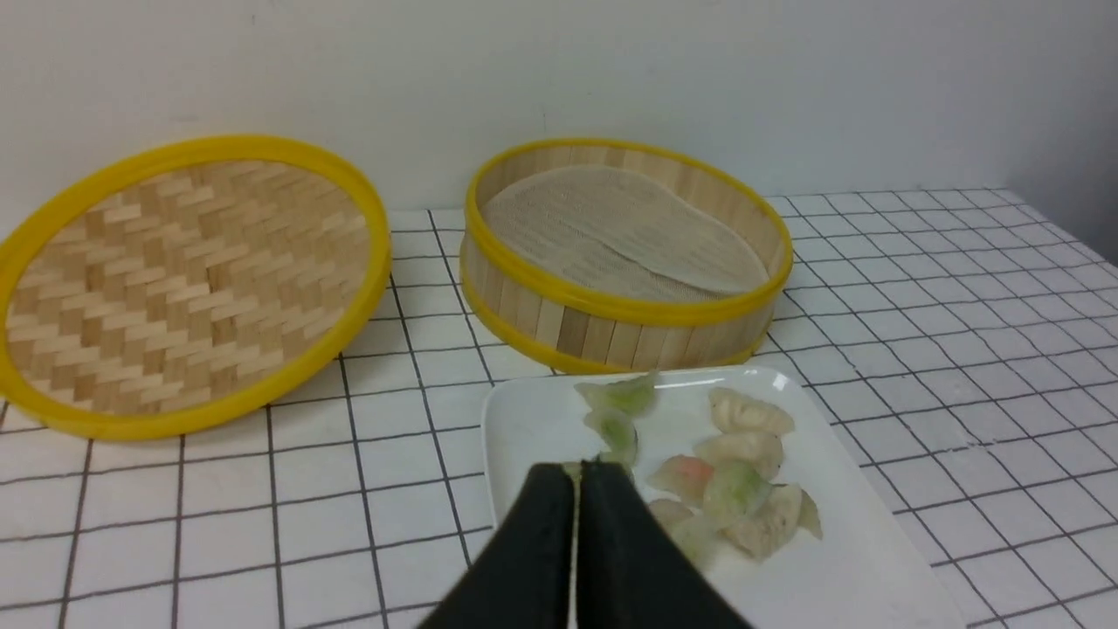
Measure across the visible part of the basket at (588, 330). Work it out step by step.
Real size ~ 25.8 cm
Edges: (460, 255), (791, 255)
Size in pixels = 791 - 460 = 331 px
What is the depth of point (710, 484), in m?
0.453
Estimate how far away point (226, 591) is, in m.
0.390
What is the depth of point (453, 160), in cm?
66.9
